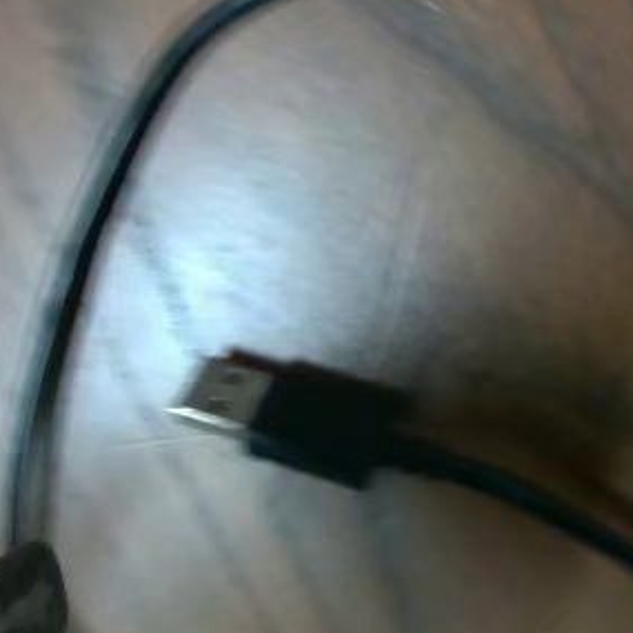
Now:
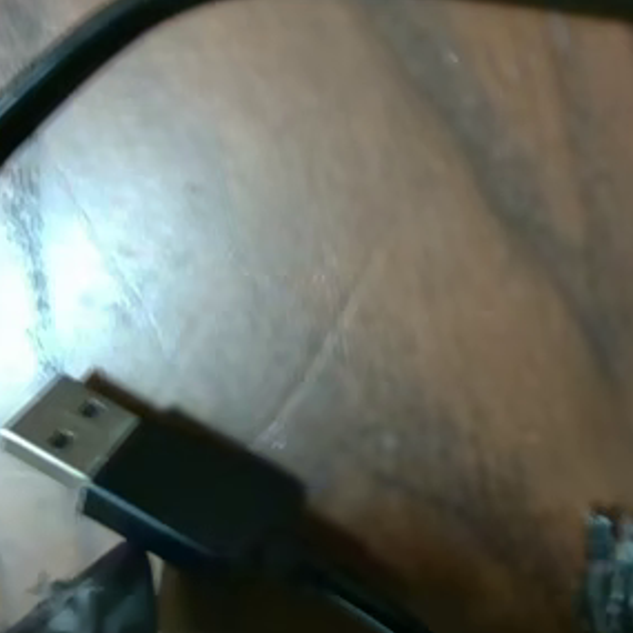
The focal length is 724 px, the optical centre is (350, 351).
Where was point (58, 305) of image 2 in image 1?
[191, 304]
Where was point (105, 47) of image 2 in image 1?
[161, 94]
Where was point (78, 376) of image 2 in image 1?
[218, 354]
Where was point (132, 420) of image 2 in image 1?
[267, 377]
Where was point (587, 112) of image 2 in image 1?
[562, 11]
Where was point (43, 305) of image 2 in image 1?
[178, 307]
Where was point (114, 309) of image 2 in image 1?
[230, 296]
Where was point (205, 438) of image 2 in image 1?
[324, 377]
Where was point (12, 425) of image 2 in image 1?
[180, 403]
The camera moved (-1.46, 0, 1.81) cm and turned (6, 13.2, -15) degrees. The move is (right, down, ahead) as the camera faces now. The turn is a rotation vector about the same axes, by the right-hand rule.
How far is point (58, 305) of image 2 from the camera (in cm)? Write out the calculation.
Same point in image 1: (191, 304)
Lens distortion: small
Without the rotation = (191, 304) rotated by (-6, -13.2, 15) degrees = (16, 313)
Disparity in x = 16 - 58 = -42 px
Pixels from centre = 16 - 350 = -334 px
Depth = (focal length · move right - pixels from centre · move ahead) / disparity = (724 · (-1.46) - (-334) · 1.81) / (-42) = (-1057.04 - (-604.54)) / (-42) = -452.5 / (-42) = 10.8 cm
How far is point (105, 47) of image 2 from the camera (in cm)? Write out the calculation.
Same point in image 1: (161, 94)
Lens distortion: small
Without the rotation = (161, 94) rotated by (-6, -13.2, 15) degrees = (50, 96)
Disparity in x = 50 - 105 = -55 px
Pixels from centre = 50 - 350 = -300 px
Depth = (focal length · move right - pixels from centre · move ahead) / disparity = (724 · (-1.46) - (-300) · 1.81) / (-55) = (-1057.04 - (-543)) / (-55) = -514.04 / (-55) = 9.3 cm
